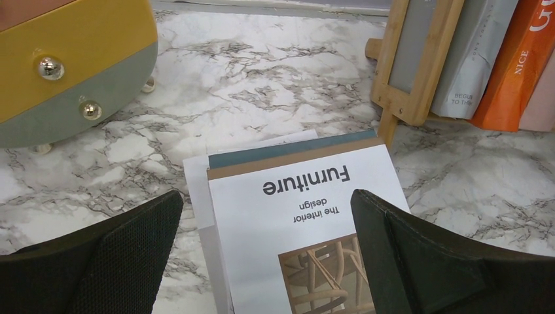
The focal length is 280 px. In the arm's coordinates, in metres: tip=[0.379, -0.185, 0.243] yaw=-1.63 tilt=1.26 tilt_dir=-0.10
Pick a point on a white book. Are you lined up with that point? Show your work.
White book: at (282, 195)
Spot straight below the gripper: (257, 219)
Offset right in the picture ≈ 0.020 m
Offset up in the picture ≈ 0.019 m
Picture right, in the arm's axes = (cos(yaw), sin(yaw)) = (cos(-1.63), sin(-1.63)) = (-0.059, -0.998)
Picture up, in the arm's axes = (-sin(yaw), cos(yaw)) = (0.998, -0.059)
Move = offset right * picture right + offset up * picture up = 0.020 * (-0.059, -0.998) + 0.019 * (0.998, -0.059) = (0.018, -0.021) m
Target = tip + move = (0.379, -0.185) + (0.018, -0.021) = (0.397, -0.206) m
Length of the move = sqrt(0.018^2 + (-0.021)^2) = 0.028 m
Lined up (within 0.02 m)? 0.028 >= 0.02, so no
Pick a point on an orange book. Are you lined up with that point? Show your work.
Orange book: at (529, 42)
Spot straight below the gripper: (257, 219)
Offset right in the picture ≈ 0.241 m
Offset up in the picture ≈ 0.158 m
Picture right, in the arm's axes = (cos(yaw), sin(yaw)) = (cos(-1.63), sin(-1.63)) = (-0.059, -0.998)
Picture up, in the arm's axes = (-sin(yaw), cos(yaw)) = (0.998, -0.059)
Move = offset right * picture right + offset up * picture up = 0.241 * (-0.059, -0.998) + 0.158 * (0.998, -0.059) = (0.143, -0.250) m
Target = tip + move = (0.379, -0.185) + (0.143, -0.250) = (0.522, -0.435) m
Length of the move = sqrt(0.143^2 + (-0.250)^2) = 0.288 m
Lined up (within 0.02 m)? 0.288 >= 0.02, so no
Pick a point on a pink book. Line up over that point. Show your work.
Pink book: at (538, 114)
Spot straight below the gripper: (257, 219)
Offset right in the picture ≈ 0.293 m
Offset up in the picture ≈ 0.116 m
Picture right, in the arm's axes = (cos(yaw), sin(yaw)) = (cos(-1.63), sin(-1.63)) = (-0.059, -0.998)
Picture up, in the arm's axes = (-sin(yaw), cos(yaw)) = (0.998, -0.059)
Move = offset right * picture right + offset up * picture up = 0.293 * (-0.059, -0.998) + 0.116 * (0.998, -0.059) = (0.098, -0.299) m
Target = tip + move = (0.379, -0.185) + (0.098, -0.299) = (0.477, -0.484) m
Length of the move = sqrt(0.098^2 + (-0.299)^2) = 0.315 m
Lined up before moving (within 0.02 m)? 0.315 >= 0.02, so no
